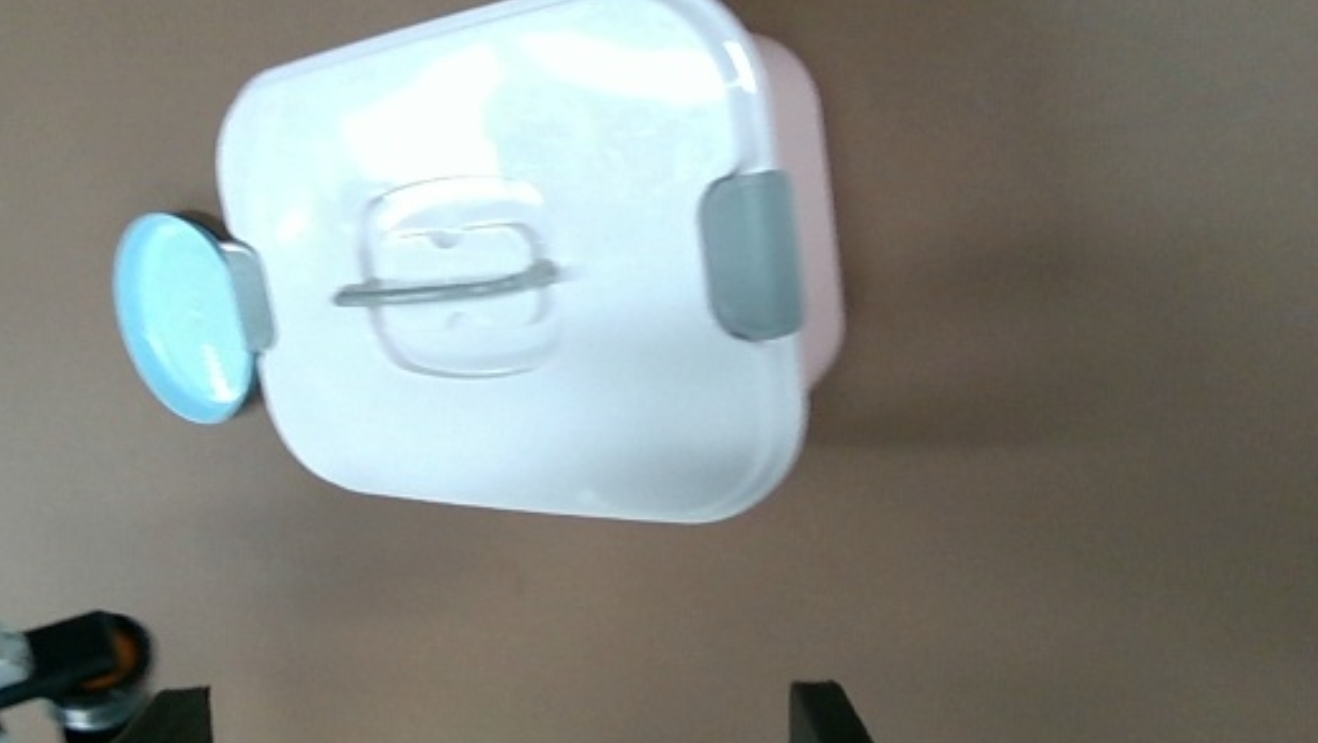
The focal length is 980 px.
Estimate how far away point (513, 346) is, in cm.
46.9
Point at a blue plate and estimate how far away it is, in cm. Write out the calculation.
Pixel: (181, 318)
Opposite edges: (153, 213), (207, 422)
Size in the image = √((207 − 153)² + (422 − 213)²) = 216 px
Real size ≈ 18.7 cm
Depth = focal length × real size / size in the image = 980 × 18.7 / 216 = 84.8 cm
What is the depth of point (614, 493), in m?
0.460
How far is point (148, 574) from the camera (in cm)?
102.6
